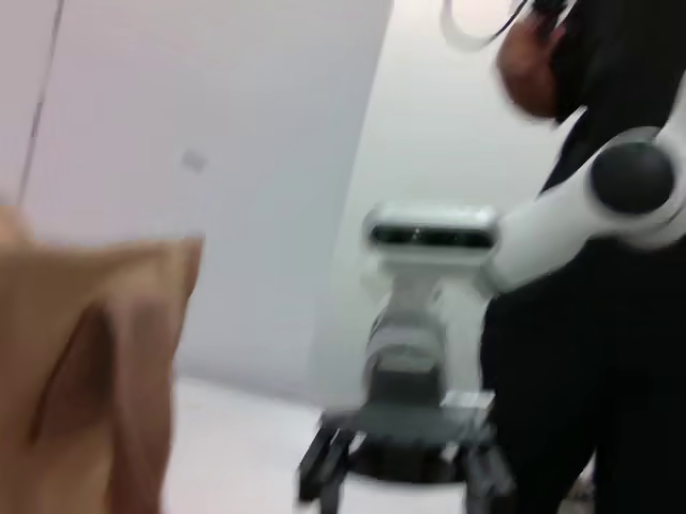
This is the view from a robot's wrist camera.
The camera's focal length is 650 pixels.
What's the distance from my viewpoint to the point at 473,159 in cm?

180.4

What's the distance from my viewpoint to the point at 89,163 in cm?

86.4

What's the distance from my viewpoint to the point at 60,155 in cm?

86.0

